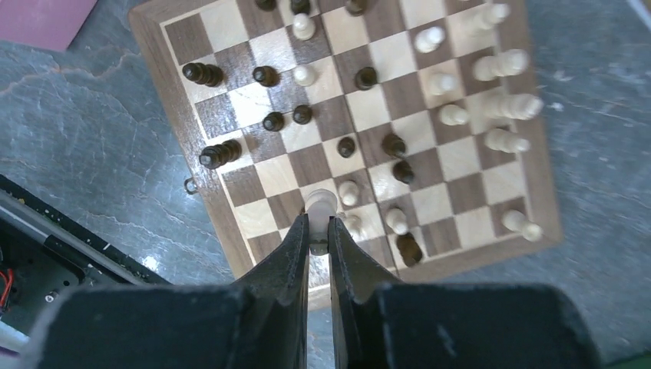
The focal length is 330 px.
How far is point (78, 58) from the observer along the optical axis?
0.942ft

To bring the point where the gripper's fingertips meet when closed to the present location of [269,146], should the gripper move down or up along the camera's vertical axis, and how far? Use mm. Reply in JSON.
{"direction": "up", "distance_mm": 49}

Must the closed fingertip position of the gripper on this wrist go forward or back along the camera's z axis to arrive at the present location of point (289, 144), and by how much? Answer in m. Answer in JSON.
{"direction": "forward", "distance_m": 0.122}

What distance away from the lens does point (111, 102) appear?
11.61 inches

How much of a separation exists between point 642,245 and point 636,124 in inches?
4.49

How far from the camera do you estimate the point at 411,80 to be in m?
0.255

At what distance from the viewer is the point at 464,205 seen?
0.277 meters

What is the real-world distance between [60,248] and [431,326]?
0.409m

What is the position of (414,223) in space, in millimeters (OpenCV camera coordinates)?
(77, 32, 283)

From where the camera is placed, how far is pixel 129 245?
12.88 inches

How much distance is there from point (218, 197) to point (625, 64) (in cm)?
35.6

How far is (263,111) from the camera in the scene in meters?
0.266

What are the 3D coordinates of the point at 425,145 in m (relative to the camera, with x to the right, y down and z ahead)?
(0.082, -0.032, 0.267)

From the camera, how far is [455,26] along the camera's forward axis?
24.5cm

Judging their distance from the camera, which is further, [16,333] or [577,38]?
[16,333]

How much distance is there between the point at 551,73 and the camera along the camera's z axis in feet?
0.898

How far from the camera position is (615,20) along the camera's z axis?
0.262 m

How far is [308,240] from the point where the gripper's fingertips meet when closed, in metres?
0.026

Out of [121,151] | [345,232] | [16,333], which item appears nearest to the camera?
[345,232]

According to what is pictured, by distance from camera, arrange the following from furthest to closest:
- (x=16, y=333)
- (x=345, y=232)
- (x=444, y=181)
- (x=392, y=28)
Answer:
1. (x=16, y=333)
2. (x=444, y=181)
3. (x=392, y=28)
4. (x=345, y=232)

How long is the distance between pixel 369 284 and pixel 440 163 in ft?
0.702

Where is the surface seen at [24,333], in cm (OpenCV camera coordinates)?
(-31.5, 15.6, 34.6)

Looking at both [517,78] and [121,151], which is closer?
[517,78]

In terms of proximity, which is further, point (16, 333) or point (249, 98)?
point (16, 333)

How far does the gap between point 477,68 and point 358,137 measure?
103 mm

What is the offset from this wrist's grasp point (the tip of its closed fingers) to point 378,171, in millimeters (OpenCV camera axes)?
(47, -29, 124)

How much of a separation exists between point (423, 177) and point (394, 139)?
1.72 inches
